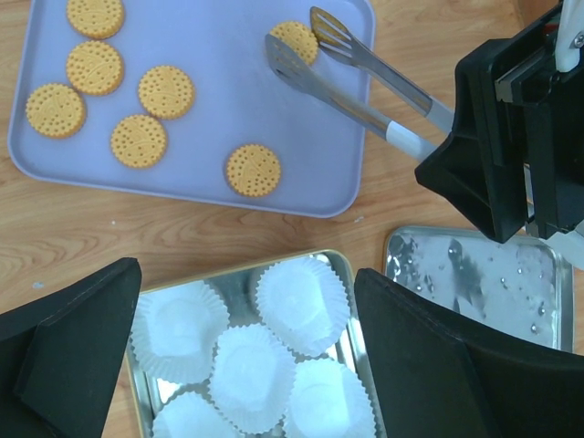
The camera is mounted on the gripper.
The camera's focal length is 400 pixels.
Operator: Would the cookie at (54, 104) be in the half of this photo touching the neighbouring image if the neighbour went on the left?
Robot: yes
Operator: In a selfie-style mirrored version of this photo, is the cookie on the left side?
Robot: no
